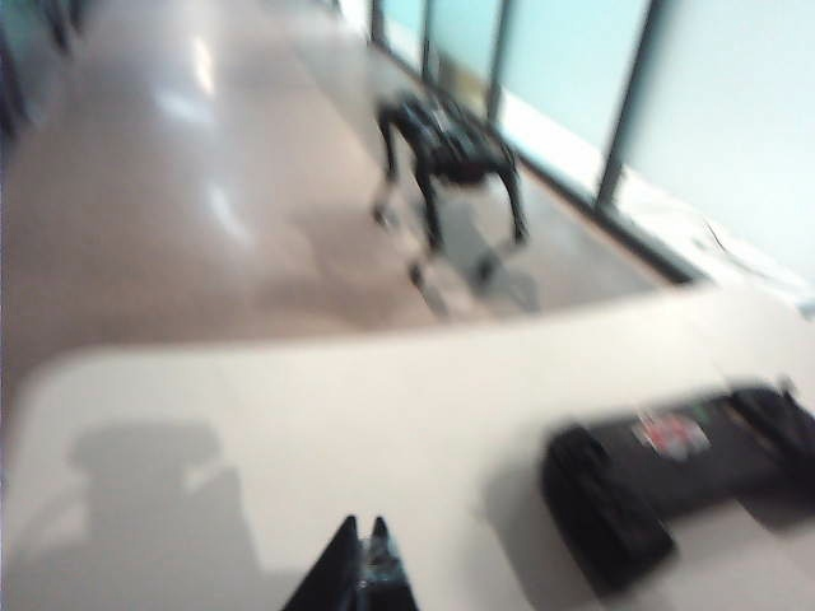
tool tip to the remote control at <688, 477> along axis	229mm
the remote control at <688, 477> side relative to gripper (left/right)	right
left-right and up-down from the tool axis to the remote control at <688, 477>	right 192mm and down 216mm
